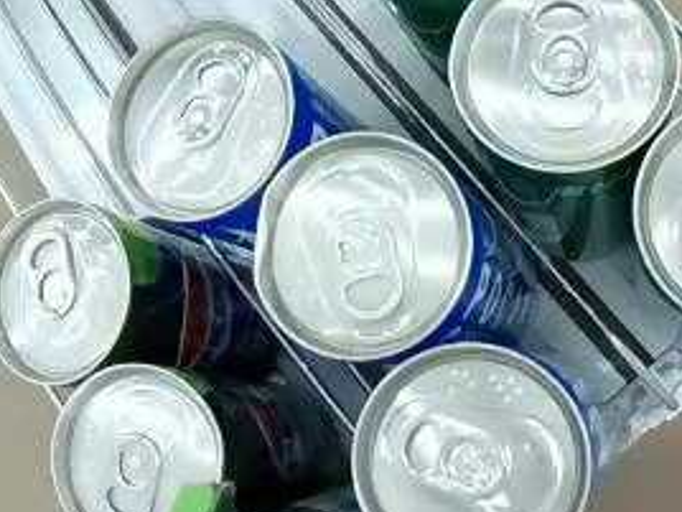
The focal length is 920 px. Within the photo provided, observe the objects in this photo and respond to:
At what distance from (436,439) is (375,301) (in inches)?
1.29

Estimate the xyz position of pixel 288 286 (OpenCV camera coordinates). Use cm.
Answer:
(-1.2, 0.7, 20.9)

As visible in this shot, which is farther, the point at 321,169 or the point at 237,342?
the point at 237,342

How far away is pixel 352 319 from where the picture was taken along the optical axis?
0.664ft

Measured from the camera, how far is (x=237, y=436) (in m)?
0.238

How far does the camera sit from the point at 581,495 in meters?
0.183

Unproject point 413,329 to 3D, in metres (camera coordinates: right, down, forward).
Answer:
(0.016, 0.016, 0.198)

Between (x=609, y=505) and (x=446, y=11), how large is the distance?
0.634ft

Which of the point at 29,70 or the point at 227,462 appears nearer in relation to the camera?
the point at 227,462

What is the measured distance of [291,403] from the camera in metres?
0.309

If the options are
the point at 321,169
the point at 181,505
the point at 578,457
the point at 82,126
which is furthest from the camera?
the point at 82,126

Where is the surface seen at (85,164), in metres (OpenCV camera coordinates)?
(-0.113, -0.039, 0.393)

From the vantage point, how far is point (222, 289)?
0.962 feet

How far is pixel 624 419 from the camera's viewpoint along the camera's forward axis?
1.021 ft

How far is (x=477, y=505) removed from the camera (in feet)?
0.623

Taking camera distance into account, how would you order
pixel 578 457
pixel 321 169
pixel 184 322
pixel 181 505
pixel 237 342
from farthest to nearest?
pixel 237 342
pixel 184 322
pixel 321 169
pixel 578 457
pixel 181 505

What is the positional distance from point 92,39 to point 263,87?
213 mm

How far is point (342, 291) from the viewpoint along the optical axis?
0.204 meters

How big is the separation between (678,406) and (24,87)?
1.036ft

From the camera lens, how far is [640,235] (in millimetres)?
185

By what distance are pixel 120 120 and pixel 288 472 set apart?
0.115 m

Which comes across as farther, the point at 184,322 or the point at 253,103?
the point at 184,322

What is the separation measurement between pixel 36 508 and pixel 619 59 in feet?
1.051
